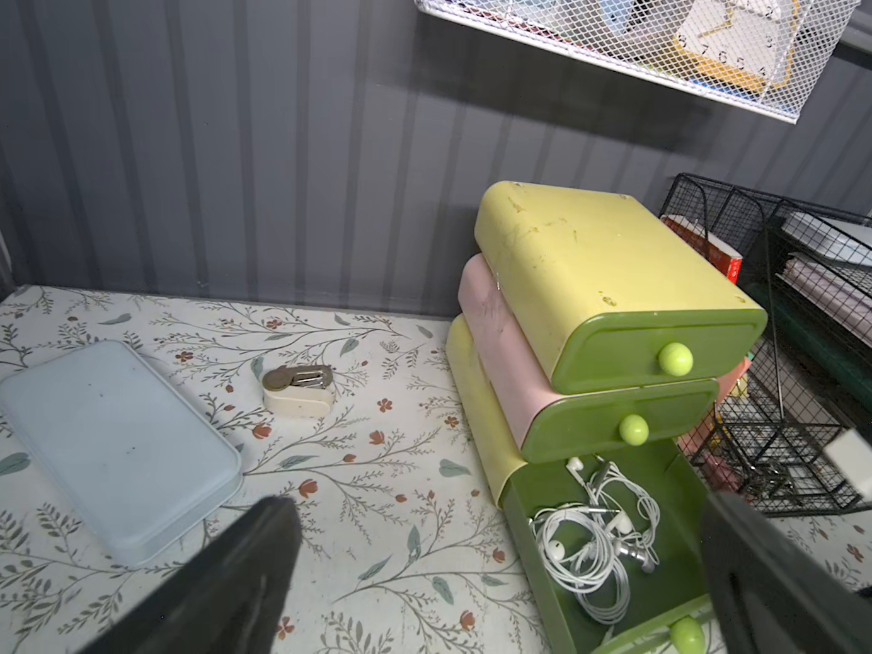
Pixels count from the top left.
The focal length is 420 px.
- On which side, left or right, of the fingers is the bottom drawer at pixel (666, 592)?
- right
- Is the bottom drawer at pixel (666, 592) higher or lower than the gripper's aim point in the wrist camera, and by what distance?
- down: 0.307 m
- How far is the bottom drawer at pixel (666, 592) in front of your fingers, counting only the gripper's forward direction?
- 0.148 m
